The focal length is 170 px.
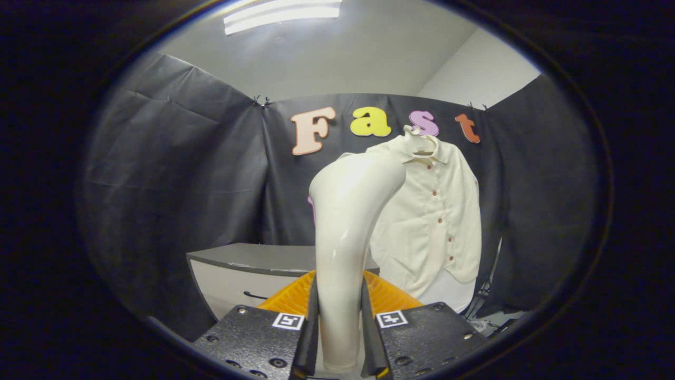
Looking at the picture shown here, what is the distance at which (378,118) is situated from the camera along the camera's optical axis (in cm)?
90.6

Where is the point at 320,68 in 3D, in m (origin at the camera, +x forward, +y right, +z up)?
(1.561, -0.256, 1.840)

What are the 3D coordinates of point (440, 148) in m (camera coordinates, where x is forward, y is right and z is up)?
(0.532, 0.361, 0.202)

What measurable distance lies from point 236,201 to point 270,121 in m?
0.607

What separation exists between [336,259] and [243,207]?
745 millimetres

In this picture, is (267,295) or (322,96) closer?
(267,295)

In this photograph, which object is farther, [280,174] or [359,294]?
[280,174]

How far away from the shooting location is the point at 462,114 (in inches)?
35.38

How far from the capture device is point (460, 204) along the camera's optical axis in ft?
1.588

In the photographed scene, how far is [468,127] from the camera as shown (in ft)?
2.857

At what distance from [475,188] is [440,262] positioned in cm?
33.5

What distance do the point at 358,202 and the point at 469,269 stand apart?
1.965 feet

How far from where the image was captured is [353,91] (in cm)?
200.1

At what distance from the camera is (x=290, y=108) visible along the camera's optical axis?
0.929 meters

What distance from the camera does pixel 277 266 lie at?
1.126 feet

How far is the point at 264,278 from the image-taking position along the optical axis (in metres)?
0.321

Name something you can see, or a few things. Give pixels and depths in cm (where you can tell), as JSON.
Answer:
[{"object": "cream button-up shirt", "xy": [437, 221], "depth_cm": 47.1}, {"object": "grey-topped white cabinet", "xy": [248, 264], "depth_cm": 34.4}, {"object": "cream-white garment steamer", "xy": [345, 221], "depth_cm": 11.7}, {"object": "hanger", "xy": [419, 138]}]

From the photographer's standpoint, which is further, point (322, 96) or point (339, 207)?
point (322, 96)
